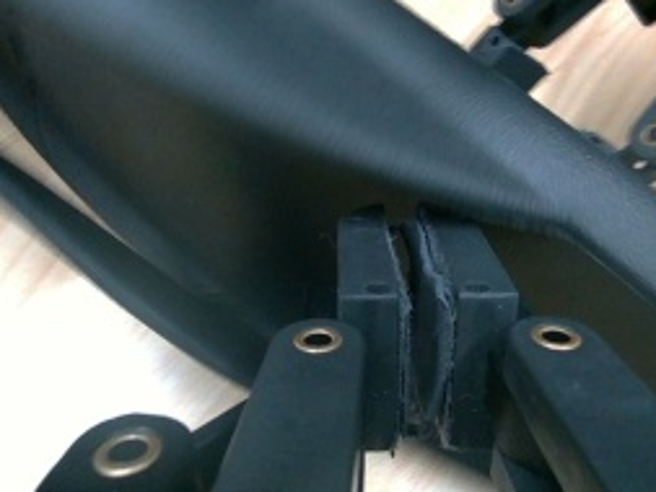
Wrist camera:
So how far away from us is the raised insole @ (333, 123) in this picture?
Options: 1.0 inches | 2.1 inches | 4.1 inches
4.1 inches

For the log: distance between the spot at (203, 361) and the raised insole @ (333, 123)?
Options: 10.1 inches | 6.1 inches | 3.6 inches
3.6 inches

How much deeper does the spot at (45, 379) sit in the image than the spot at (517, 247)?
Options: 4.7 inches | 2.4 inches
2.4 inches

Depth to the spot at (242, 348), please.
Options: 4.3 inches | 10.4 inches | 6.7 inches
6.7 inches

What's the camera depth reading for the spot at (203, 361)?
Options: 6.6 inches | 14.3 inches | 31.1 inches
6.6 inches

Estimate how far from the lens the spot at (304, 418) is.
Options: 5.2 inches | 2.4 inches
2.4 inches

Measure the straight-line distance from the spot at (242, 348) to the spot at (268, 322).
0.4 inches

